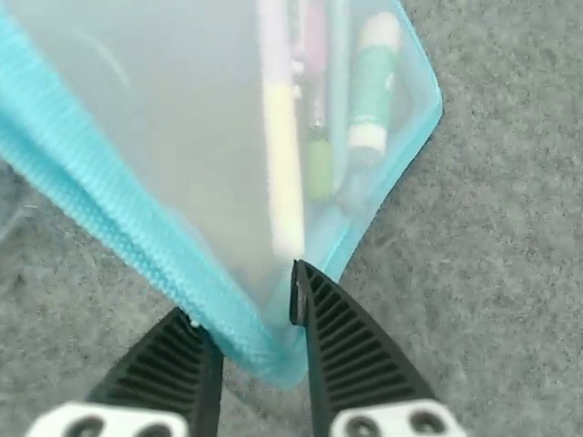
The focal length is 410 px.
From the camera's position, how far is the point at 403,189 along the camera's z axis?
0.219 metres

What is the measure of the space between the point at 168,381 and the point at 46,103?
0.058m

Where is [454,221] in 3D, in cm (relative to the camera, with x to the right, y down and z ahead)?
(8.6, 0.2, 23.0)

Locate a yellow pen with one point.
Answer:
(283,155)

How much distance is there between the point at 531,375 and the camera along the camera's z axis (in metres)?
0.239

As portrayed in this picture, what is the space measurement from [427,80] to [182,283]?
190 millimetres

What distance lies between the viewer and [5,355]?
164mm

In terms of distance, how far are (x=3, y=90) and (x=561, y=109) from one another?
0.291 metres

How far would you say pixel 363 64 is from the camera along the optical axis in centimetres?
21.4

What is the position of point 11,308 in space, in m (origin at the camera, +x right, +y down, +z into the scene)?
(-0.117, 0.036, 0.166)

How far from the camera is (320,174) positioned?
19.6cm

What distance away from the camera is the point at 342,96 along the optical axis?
0.682 feet

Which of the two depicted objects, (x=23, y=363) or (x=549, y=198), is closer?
(x=23, y=363)

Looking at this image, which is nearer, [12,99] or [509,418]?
[12,99]

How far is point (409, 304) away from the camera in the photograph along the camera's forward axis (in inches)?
8.60

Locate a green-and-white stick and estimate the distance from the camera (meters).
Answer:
(370,96), 0.213 meters

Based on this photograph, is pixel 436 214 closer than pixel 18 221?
No

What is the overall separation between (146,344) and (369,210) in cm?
14.0

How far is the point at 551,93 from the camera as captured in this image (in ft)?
0.847
